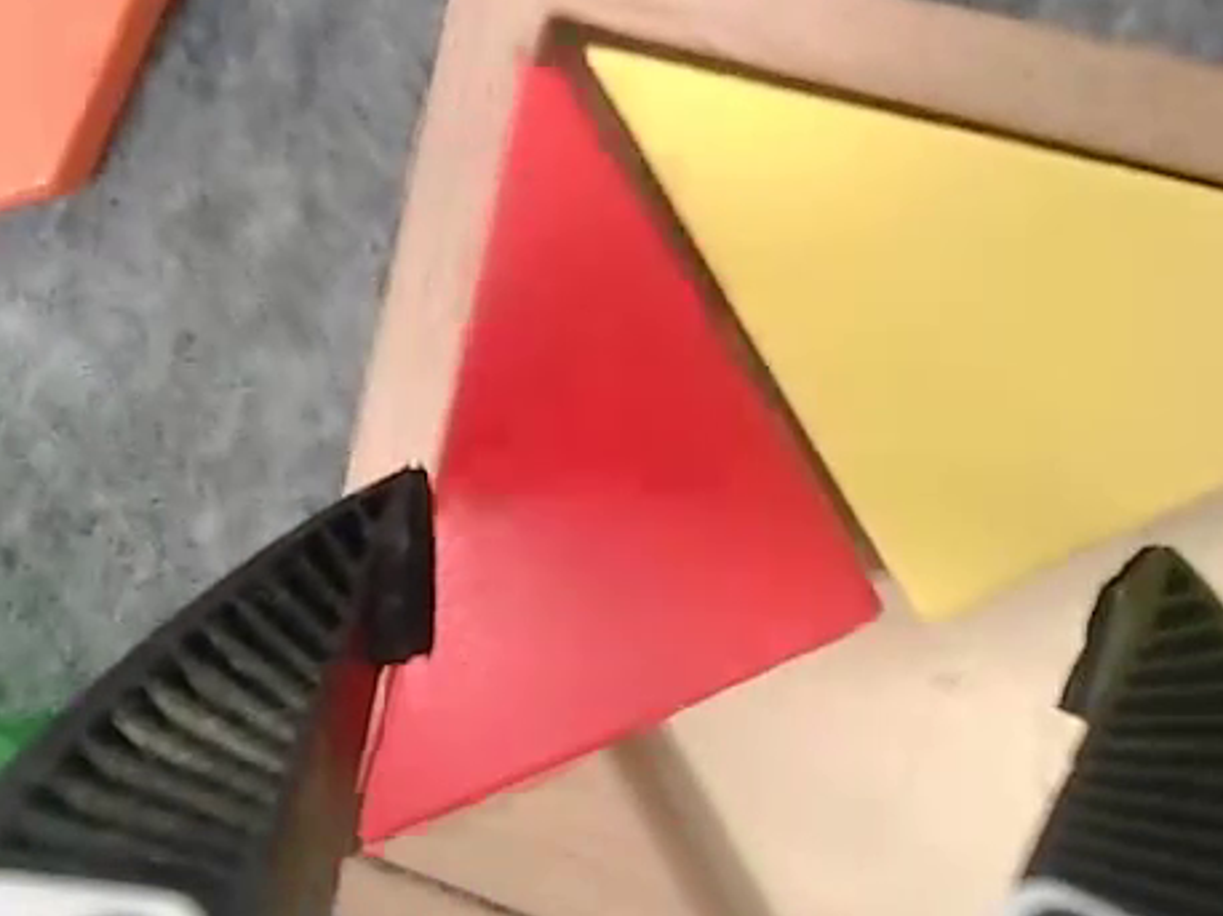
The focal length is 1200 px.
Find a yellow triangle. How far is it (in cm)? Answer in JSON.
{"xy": [1032, 348], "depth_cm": 12.3}
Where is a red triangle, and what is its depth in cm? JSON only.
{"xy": [647, 548], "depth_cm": 13.7}
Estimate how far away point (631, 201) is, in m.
0.130
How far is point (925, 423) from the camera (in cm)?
12.7
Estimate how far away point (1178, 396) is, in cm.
12.1
